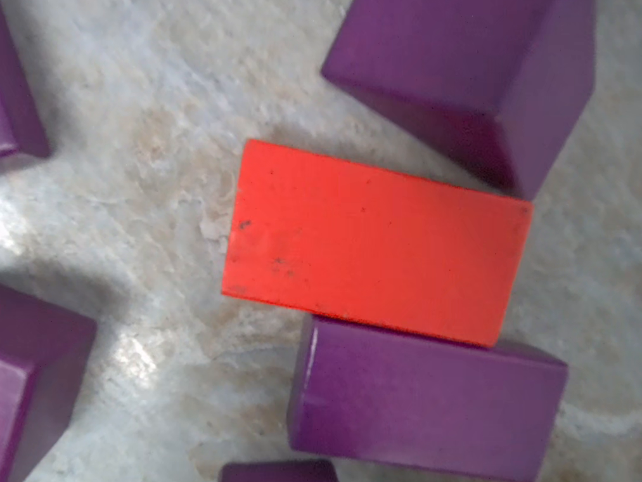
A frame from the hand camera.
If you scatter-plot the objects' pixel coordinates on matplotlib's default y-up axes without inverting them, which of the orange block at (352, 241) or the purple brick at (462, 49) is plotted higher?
The orange block.
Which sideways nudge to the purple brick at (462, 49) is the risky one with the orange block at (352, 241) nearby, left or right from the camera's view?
Left.
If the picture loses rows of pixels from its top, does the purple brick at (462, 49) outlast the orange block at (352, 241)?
No.
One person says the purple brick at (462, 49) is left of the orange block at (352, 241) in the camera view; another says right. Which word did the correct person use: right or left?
Right.
